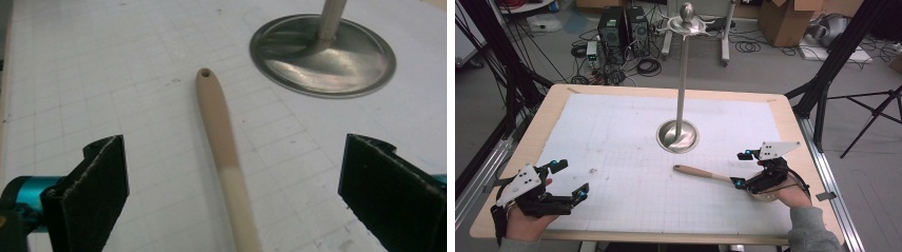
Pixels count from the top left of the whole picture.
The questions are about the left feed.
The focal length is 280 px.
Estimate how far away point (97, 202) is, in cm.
7.9
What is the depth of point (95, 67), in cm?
29.7
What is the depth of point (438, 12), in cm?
33.8
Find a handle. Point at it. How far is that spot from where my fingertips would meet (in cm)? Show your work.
Where the fingertips would meet: pixel (226, 156), depth ≈ 11.2 cm
Handle: pixel (218, 123), depth ≈ 21.8 cm
Forward = object depth − fingertip depth = 21.8 − 11.2 = 10.6 cm
Right of the fingertips ≈ 0.3 cm
Down from the fingertips ≈ -1.9 cm
Total distance = √(forward² + right² + down²) = √(10.6² + 0.3² + (-1.9)²) = 10.8 cm
